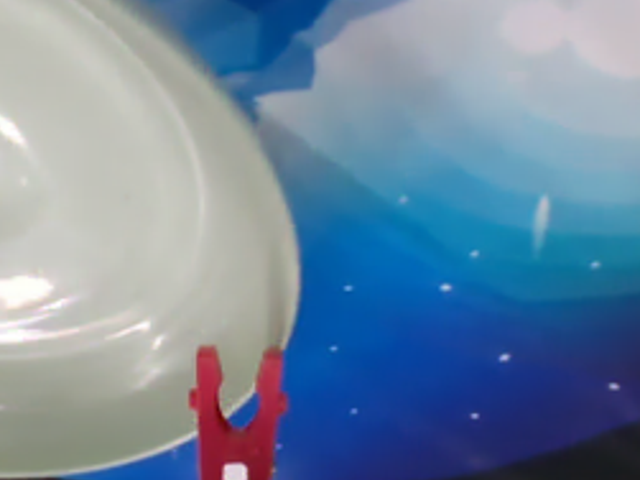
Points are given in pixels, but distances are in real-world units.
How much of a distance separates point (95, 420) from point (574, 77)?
0.541 feet

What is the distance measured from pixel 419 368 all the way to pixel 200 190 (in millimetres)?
95

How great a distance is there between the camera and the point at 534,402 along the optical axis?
1.113 feet

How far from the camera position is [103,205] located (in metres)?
0.282

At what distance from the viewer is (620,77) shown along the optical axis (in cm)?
24.8

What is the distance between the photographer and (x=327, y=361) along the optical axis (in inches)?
13.04

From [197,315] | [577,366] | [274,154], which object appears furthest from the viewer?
[577,366]

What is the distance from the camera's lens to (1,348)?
326mm

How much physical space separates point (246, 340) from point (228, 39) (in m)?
0.080

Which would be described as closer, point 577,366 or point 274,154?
point 274,154

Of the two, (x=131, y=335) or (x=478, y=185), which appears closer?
(x=478, y=185)

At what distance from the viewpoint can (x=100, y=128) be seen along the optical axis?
263mm

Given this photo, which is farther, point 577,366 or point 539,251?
point 577,366

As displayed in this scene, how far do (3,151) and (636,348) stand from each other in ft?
0.570

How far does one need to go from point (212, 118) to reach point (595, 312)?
125 mm

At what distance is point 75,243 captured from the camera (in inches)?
11.55

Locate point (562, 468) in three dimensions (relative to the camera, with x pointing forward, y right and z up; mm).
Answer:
(364, 75, -71)

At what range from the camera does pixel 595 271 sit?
295 mm

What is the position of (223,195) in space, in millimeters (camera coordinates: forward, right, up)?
(267, -23, 10)

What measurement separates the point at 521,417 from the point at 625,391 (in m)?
0.031

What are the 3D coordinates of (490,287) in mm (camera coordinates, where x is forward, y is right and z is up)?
(302, 44, -12)

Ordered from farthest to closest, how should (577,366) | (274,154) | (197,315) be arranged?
(577,366) → (197,315) → (274,154)

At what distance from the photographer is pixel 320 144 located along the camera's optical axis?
0.877ft
